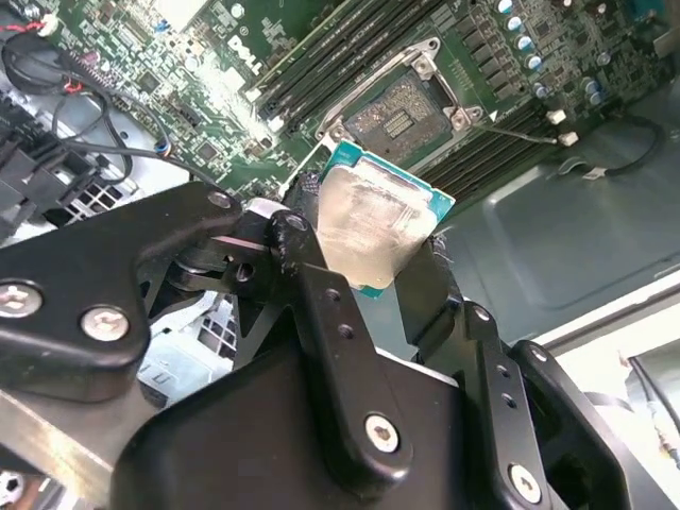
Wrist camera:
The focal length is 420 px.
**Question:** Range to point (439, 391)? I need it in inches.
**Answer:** 3.4in

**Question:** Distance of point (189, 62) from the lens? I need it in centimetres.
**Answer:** 27.6cm

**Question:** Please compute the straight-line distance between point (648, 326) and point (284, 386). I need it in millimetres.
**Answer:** 206mm

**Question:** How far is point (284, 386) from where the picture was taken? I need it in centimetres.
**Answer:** 7.0cm

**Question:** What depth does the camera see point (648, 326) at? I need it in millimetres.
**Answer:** 201mm

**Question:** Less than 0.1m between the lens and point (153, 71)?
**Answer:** Nope

